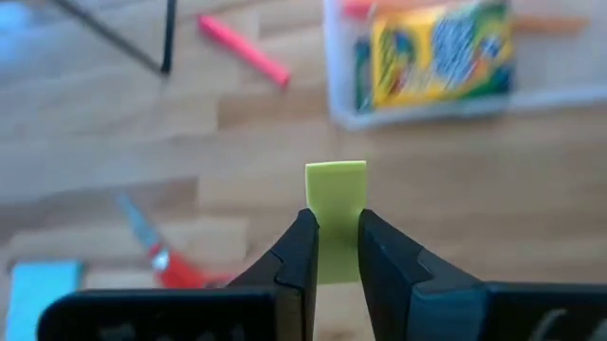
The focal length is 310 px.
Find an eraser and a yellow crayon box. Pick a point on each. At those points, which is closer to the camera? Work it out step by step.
Eraser: at (336, 179), depth ≈ 10.0 cm
Yellow crayon box: at (441, 45), depth ≈ 23.6 cm
Compare the depths: 10.0 < 23.6
Answer: eraser
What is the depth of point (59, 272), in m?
0.308
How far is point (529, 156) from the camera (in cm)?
23.8
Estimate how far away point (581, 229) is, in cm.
22.0
